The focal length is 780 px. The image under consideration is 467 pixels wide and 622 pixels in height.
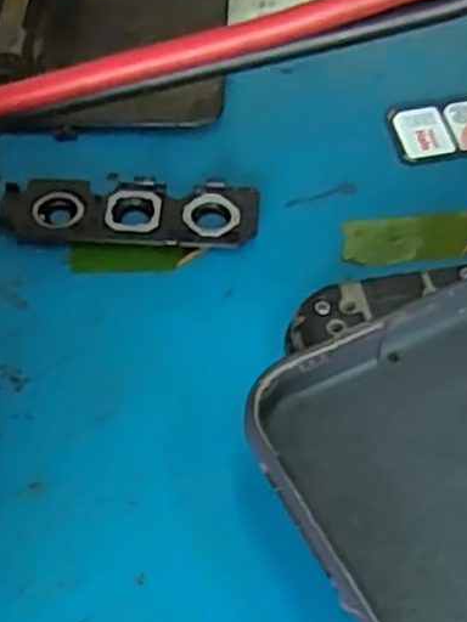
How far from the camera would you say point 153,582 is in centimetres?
9.8

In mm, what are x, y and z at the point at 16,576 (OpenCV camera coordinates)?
(-29, 35, 99)

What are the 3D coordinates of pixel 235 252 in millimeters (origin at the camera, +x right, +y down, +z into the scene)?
(0, -9, 133)

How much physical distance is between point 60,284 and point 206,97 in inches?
1.87

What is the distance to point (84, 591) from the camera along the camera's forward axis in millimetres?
97

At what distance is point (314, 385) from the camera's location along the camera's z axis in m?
0.103

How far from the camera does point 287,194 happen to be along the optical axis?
14.0cm

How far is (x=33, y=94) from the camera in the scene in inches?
4.52

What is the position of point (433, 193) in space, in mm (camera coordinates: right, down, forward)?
(35, -20, 143)

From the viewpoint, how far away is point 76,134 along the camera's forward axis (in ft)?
0.492

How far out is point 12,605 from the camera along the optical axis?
3.79 inches

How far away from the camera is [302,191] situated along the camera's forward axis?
0.142 meters

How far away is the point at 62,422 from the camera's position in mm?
115
